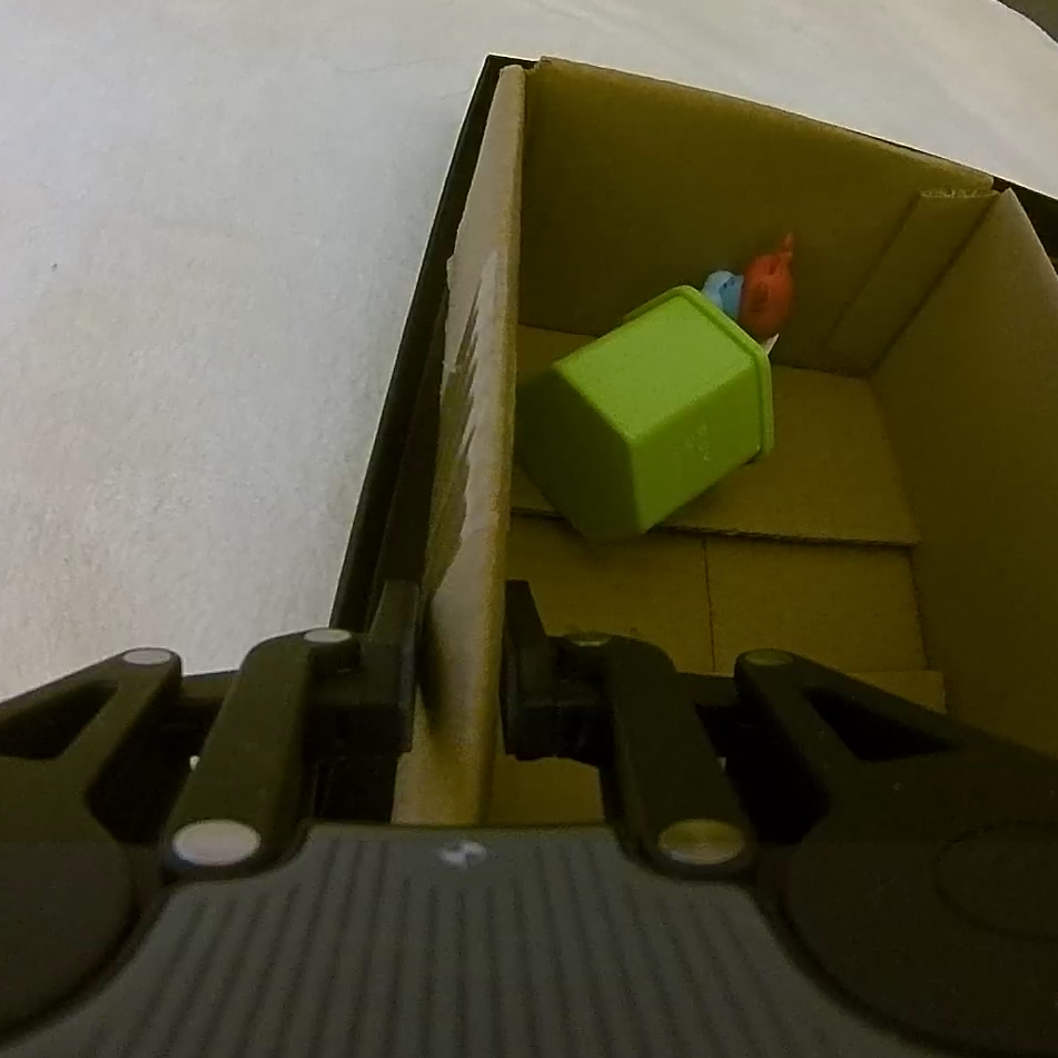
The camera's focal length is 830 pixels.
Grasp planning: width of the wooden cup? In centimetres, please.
wooden cup not visible
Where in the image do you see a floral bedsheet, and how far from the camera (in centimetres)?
no floral bedsheet in view
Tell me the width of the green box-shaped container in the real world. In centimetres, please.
4.8 centimeters
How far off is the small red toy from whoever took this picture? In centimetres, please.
21.7 centimeters
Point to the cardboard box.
[1017, 461]
